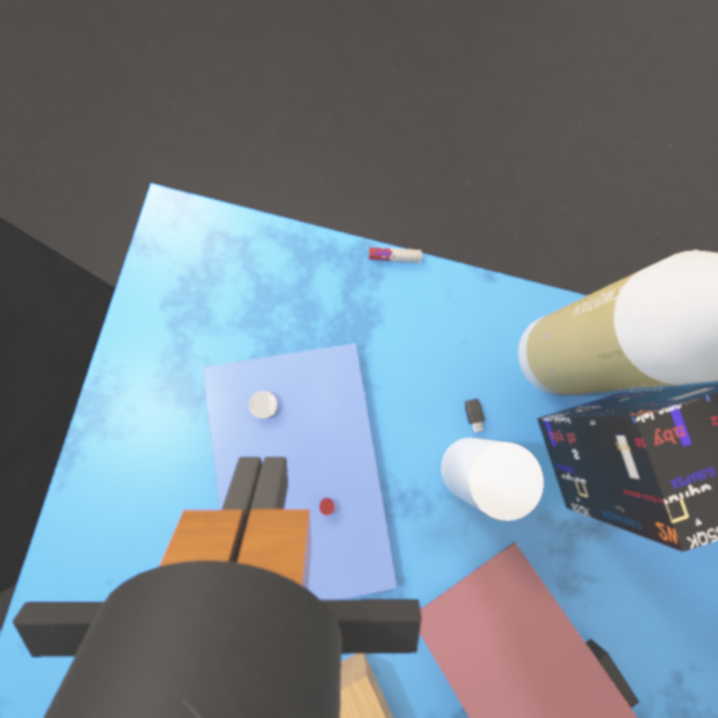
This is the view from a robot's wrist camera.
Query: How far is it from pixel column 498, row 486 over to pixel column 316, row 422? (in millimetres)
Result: 140 mm
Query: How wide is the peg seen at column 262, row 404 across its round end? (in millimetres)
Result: 21 mm
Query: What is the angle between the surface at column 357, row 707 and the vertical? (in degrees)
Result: 90 degrees
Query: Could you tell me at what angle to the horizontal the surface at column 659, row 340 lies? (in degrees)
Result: 63 degrees
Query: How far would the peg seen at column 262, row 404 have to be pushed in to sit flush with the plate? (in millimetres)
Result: 8 mm
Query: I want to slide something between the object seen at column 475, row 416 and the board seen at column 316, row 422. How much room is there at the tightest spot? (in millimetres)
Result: 80 mm
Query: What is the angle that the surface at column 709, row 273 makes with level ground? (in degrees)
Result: 63 degrees
